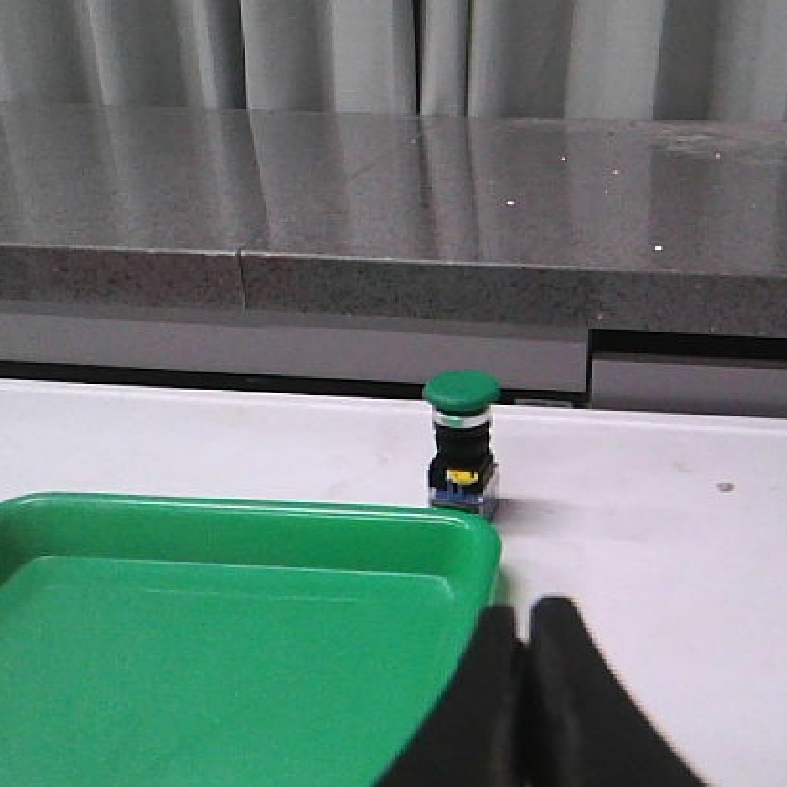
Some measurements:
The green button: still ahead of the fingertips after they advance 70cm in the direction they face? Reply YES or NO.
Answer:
NO
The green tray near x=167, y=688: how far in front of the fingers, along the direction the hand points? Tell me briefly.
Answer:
Around 21.7cm forward.
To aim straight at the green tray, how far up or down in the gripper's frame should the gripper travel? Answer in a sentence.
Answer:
Jog 16.1cm down.
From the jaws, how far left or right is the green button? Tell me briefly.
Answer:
About 3.0cm to the left, I think.
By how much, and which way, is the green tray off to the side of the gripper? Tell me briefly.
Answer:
Maybe 14.3cm to the left.
